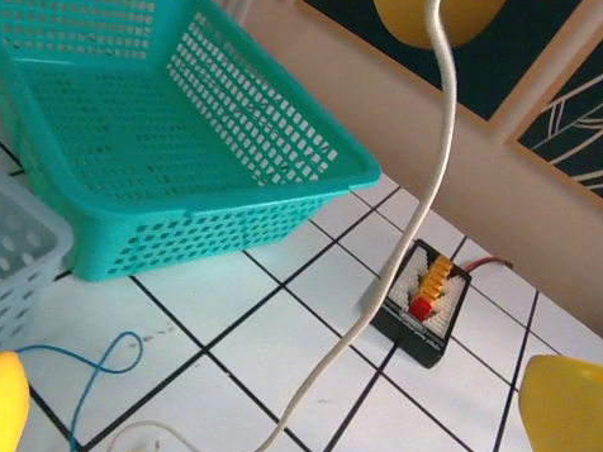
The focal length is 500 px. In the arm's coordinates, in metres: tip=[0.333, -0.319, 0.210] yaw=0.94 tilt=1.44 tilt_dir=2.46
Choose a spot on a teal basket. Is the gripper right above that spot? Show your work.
Teal basket: pixel (158, 128)
Spot straight below the gripper: below the picture
Error right in the picture ≈ -0.044 m
Error up in the picture ≈ 0.398 m
Picture right, in the arm's axes = (cos(yaw), sin(yaw)) = (cos(0.94), sin(0.94)) = (0.590, 0.808)
Picture up, in the arm's axes = (-sin(yaw), cos(yaw)) = (-0.808, 0.590)
Move = error right × picture right + error up × picture up = -0.044 × (0.590, 0.808) + 0.398 × (-0.808, 0.590) = (-0.348, 0.199) m
Goal = tip + move = (0.333, -0.319) + (-0.348, 0.199) = (-0.015, -0.120) m
Length of the move = √((-0.348)² + 0.199²) = 0.401 m
Lined up (within 0.02 m)? 0.401 ≥ 0.02, so no
